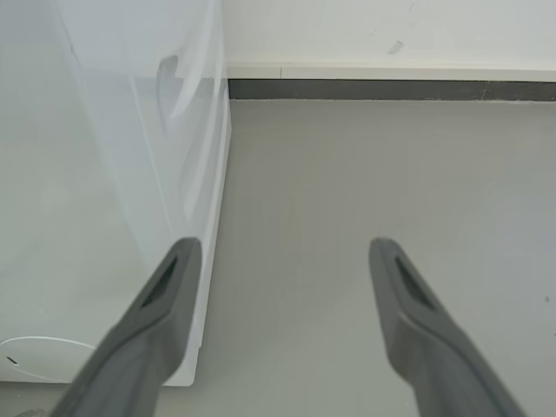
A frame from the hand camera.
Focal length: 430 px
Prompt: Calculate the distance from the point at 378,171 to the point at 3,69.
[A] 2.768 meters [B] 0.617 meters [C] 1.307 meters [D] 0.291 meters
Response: B

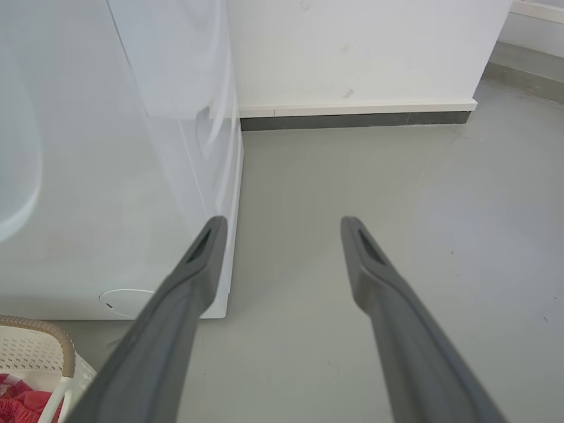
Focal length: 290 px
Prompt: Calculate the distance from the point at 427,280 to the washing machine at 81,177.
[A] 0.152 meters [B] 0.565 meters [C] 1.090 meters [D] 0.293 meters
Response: B

